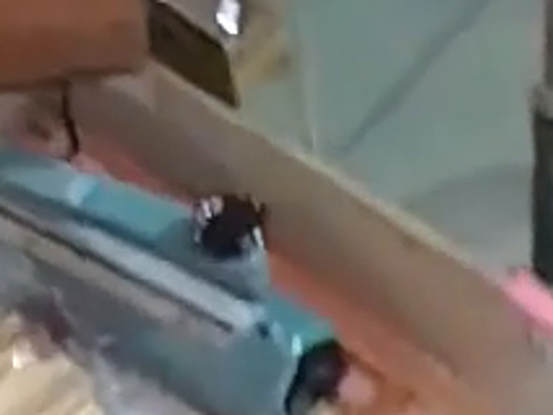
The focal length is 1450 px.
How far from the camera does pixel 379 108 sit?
1.855 metres

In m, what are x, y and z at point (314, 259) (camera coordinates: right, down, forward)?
(0.025, 0.034, 0.949)

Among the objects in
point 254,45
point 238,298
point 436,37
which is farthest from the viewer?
point 436,37

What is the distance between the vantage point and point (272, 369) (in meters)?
0.929

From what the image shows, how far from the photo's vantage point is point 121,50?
3.043 ft

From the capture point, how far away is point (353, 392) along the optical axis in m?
0.970

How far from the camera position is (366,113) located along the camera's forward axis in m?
1.862

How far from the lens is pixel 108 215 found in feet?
2.983

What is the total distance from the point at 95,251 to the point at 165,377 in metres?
0.093

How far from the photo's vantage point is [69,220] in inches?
36.51

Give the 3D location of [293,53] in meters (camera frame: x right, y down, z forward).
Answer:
(0.022, -0.191, 1.817)

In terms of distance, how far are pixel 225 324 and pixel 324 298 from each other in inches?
2.95

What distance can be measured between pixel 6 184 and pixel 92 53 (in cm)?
10.2

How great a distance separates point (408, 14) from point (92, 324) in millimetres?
935

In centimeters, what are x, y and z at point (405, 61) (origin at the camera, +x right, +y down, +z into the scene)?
(16.2, -18.4, 182.9)

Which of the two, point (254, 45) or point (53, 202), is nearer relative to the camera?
point (53, 202)

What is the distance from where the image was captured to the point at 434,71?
1821 millimetres

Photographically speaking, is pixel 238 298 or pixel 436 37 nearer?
pixel 238 298

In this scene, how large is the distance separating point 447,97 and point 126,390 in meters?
0.974

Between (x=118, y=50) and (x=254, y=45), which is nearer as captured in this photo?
(x=118, y=50)

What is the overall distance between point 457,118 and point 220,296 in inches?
39.31

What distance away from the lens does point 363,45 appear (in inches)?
72.22

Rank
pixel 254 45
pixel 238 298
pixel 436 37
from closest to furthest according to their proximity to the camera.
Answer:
pixel 238 298 < pixel 254 45 < pixel 436 37
